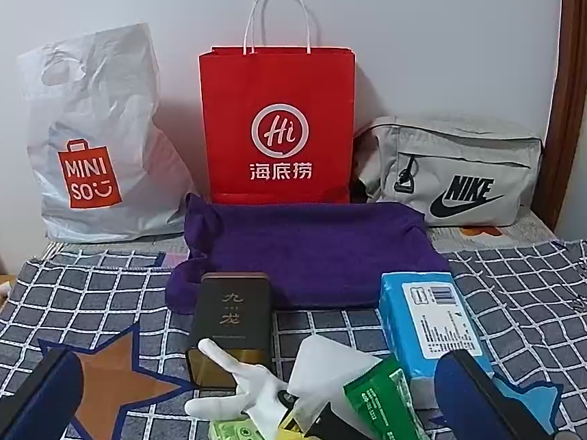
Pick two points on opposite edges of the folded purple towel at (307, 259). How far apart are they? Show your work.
True size ≈ 35.0 cm
Edges: (189, 254), (448, 265)
Size in the image = √((448 − 189)² + (265 − 254)²) = 259 px
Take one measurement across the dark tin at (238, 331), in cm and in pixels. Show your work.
True size ≈ 7.9 cm
Edges: (189, 331), (271, 331)
Size in the image = 271 − 189 = 82 px
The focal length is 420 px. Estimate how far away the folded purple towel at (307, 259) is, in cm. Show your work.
Depth = focal length × true size ÷ size in the image = 420 × 35.0 ÷ 259 = 56.8 cm
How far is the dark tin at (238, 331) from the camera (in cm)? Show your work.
Depth = focal length × true size ÷ size in the image = 420 × 7.9 ÷ 82 = 40.5 cm
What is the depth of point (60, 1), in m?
0.60
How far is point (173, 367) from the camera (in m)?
0.43
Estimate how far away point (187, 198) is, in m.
0.64
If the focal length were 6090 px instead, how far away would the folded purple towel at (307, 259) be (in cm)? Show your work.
Depth = focal length × true size ÷ size in the image = 6090 × 35.0 ÷ 259 = 823.0 cm
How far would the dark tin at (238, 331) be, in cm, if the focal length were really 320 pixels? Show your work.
Depth = focal length × true size ÷ size in the image = 320 × 7.9 ÷ 82 = 30.8 cm
